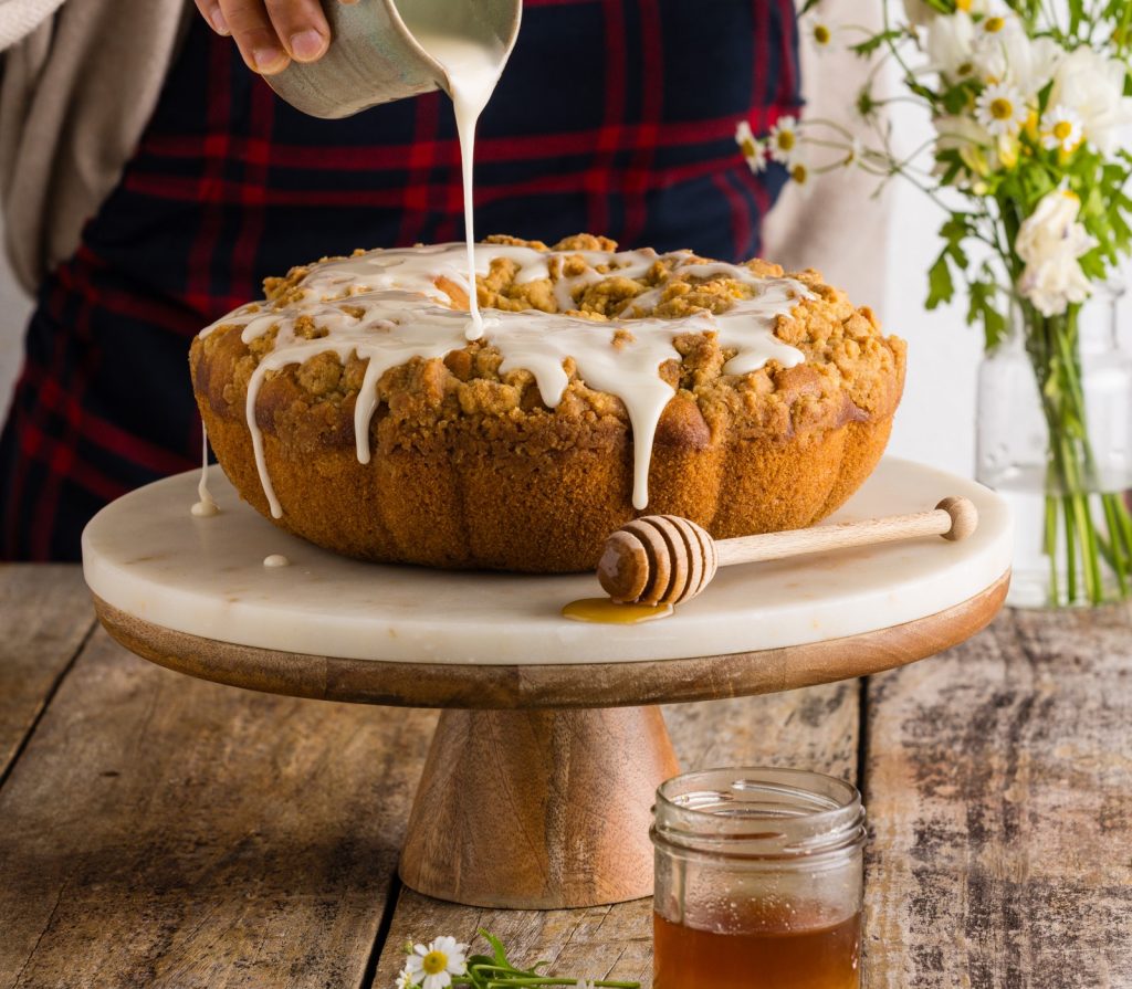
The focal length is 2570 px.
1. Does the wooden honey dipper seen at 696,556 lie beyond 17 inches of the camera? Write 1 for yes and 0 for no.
1
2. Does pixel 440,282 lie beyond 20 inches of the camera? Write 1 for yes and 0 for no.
1
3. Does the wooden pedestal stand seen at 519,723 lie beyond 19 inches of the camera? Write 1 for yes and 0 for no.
1
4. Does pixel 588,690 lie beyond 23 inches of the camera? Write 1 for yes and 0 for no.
1
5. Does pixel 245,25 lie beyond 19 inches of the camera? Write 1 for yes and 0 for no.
1
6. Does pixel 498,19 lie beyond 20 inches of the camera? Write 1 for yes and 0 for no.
1
